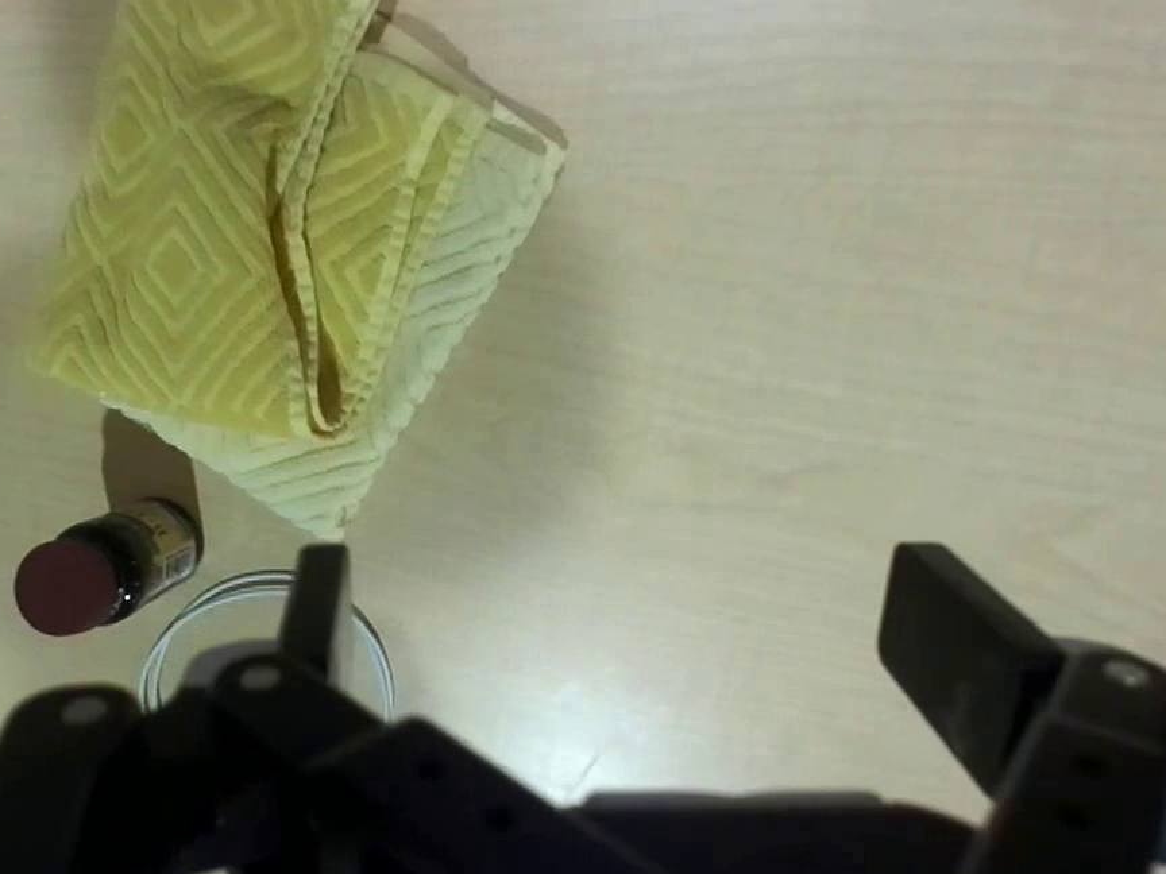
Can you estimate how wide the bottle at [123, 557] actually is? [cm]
4.5 centimetres
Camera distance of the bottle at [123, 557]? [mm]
419 millimetres
